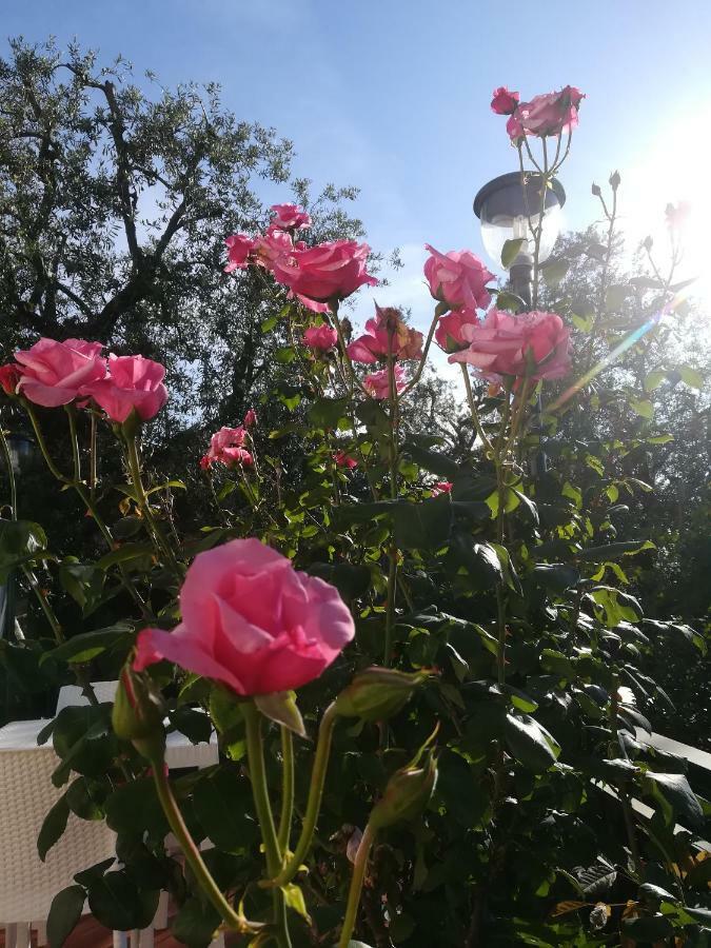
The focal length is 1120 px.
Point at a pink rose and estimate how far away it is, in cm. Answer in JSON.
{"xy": [252, 621], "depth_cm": 50.0}
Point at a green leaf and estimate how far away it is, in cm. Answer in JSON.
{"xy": [91, 644], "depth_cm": 82.2}
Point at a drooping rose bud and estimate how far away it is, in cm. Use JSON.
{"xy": [139, 715], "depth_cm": 52.6}
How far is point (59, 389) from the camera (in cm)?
86.5
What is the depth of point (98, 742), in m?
0.81
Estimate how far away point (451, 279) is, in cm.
95.4
